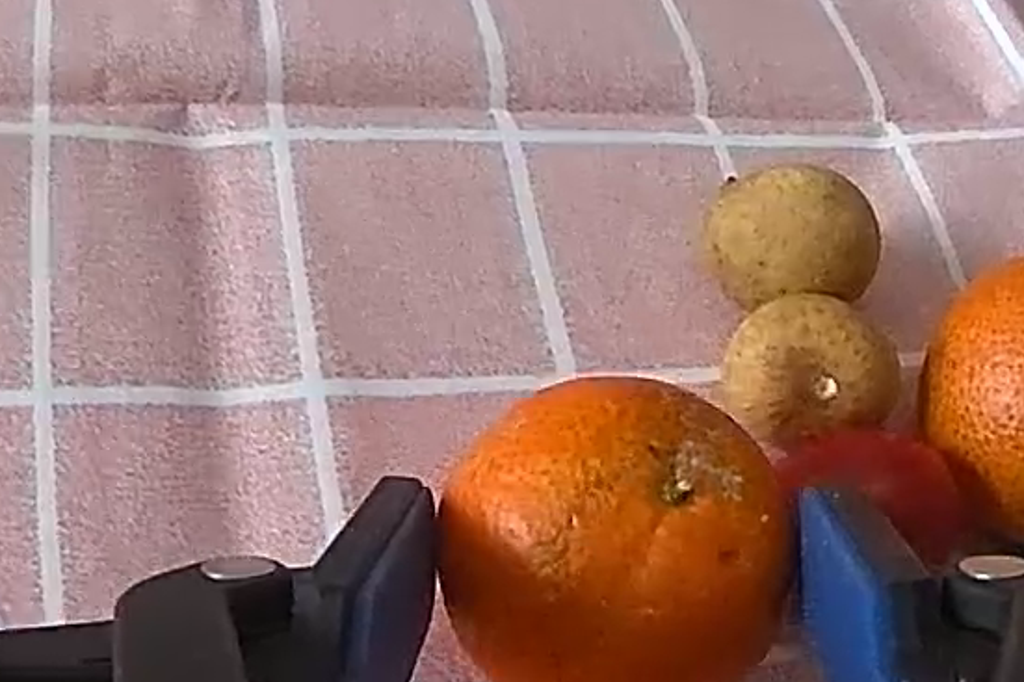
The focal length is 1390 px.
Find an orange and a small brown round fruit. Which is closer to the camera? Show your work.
Orange: pixel (617, 547), depth ≈ 13.6 cm
Small brown round fruit: pixel (813, 363), depth ≈ 19.8 cm
Compare the depths: 13.6 < 19.8
Closer to the camera: orange
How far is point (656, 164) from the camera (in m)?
0.243
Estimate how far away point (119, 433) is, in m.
0.178
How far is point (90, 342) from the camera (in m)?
0.186
